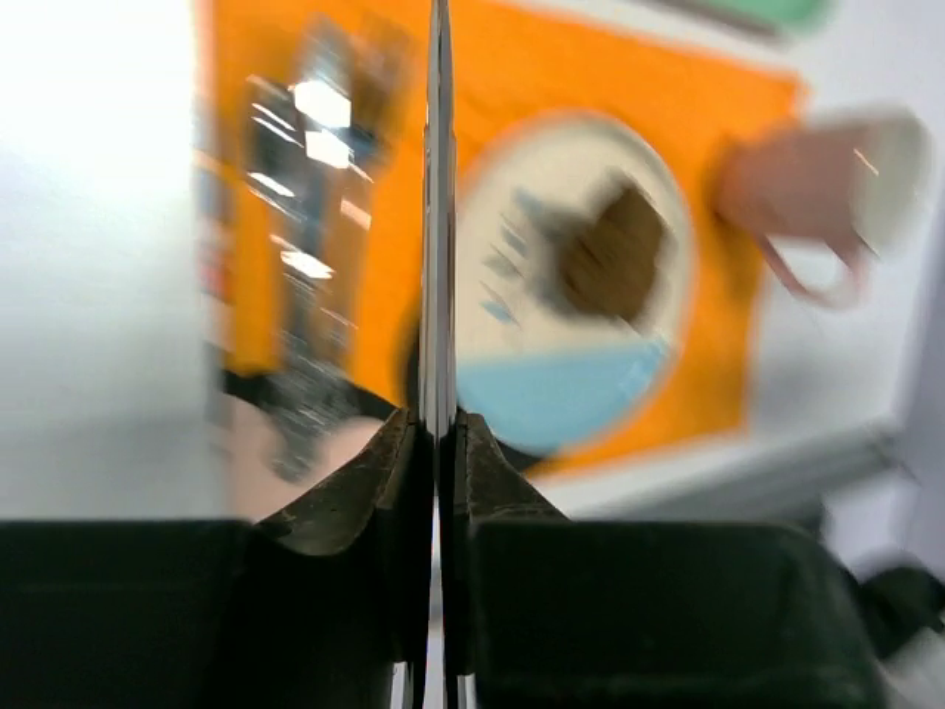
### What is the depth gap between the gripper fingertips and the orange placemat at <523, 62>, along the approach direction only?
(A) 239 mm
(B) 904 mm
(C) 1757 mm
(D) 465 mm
A

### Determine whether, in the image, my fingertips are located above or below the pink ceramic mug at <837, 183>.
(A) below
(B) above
A

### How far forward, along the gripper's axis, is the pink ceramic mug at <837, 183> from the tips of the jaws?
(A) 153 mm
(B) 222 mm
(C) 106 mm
B

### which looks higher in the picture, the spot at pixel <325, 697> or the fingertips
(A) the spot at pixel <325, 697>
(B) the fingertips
B

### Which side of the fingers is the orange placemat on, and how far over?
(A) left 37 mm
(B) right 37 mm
B

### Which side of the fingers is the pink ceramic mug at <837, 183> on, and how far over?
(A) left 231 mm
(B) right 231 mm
B

